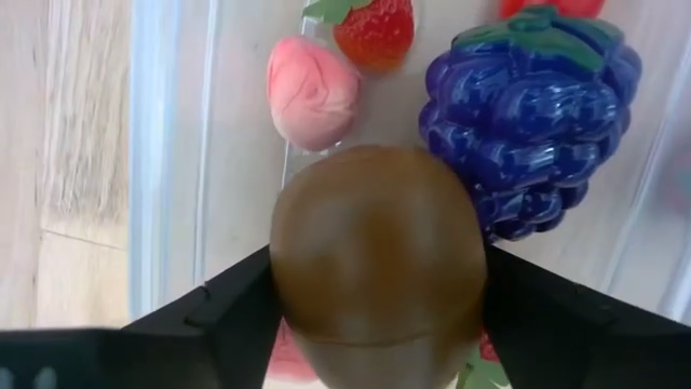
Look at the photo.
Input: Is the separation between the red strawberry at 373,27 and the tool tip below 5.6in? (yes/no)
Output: yes
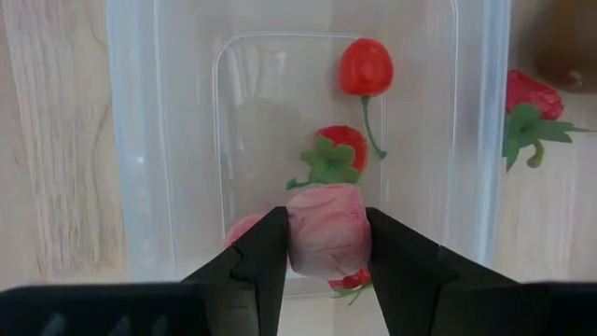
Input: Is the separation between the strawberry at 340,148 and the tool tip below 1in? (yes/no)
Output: no
